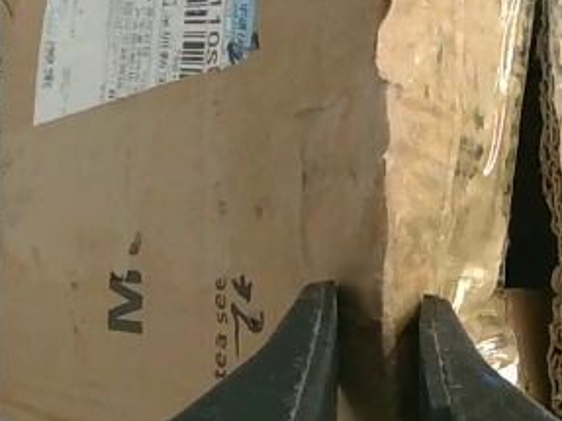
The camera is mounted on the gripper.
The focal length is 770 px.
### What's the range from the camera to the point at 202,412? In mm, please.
88 mm or so.

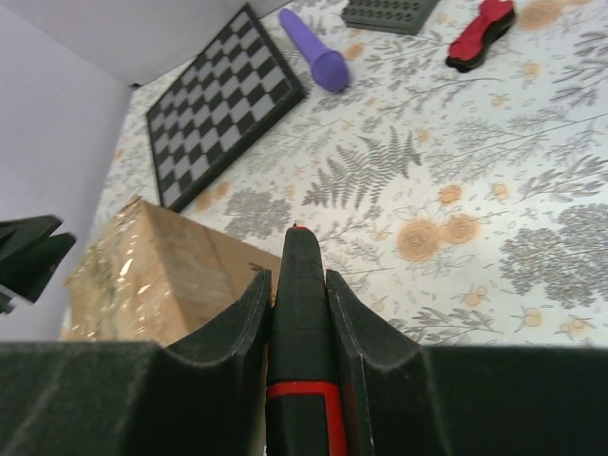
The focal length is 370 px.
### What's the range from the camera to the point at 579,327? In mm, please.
279 mm or so.

